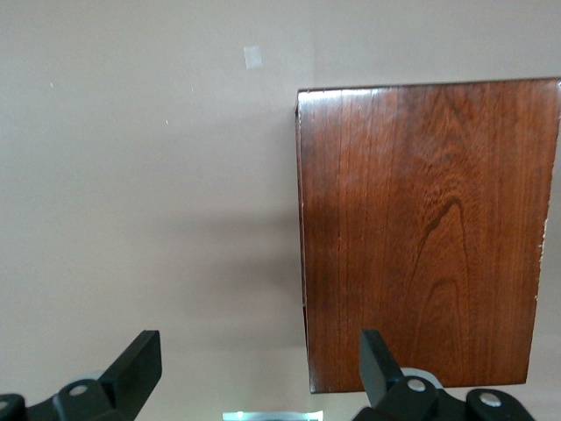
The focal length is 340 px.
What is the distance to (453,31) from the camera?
0.505m

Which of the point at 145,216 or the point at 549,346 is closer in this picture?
the point at 145,216

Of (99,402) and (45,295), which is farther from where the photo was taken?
(45,295)

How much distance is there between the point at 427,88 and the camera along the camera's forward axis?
32.4 cm

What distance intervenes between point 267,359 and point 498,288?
16.23 inches

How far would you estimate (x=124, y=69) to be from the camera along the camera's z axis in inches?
20.35

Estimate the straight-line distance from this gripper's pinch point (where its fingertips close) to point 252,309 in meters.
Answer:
0.454

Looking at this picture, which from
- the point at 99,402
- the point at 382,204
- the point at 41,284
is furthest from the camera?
the point at 41,284

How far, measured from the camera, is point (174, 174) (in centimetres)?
55.3

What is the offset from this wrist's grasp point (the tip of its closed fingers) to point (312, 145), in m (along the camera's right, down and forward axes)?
(0.039, -0.131, 0.172)

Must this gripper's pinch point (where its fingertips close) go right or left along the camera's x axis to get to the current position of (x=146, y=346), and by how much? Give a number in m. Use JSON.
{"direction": "left", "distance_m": 0.045}

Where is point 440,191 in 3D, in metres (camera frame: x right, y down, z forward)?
(0.161, -0.023, 0.346)

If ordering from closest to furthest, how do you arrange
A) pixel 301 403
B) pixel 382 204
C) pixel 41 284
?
pixel 382 204 < pixel 41 284 < pixel 301 403

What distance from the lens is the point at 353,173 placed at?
34.2 cm

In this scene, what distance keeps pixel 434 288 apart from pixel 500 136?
0.556 feet

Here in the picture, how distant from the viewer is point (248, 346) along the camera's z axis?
620 mm

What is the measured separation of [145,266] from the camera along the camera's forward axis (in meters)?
0.587

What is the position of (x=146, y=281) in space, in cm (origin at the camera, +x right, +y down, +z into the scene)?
(-23.9, 11.7, 59.2)

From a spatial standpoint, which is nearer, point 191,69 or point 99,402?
point 99,402

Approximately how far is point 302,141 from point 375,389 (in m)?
0.251

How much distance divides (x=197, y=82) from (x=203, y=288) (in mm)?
343

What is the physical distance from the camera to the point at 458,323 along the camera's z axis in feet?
1.247

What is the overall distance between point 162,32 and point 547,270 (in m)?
0.746

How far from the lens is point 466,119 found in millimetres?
331

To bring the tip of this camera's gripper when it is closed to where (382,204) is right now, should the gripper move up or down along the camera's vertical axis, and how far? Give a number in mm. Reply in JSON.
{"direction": "up", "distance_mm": 72}

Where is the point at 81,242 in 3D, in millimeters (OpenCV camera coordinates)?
(-345, 48, 578)

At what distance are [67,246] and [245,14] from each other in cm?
47.9
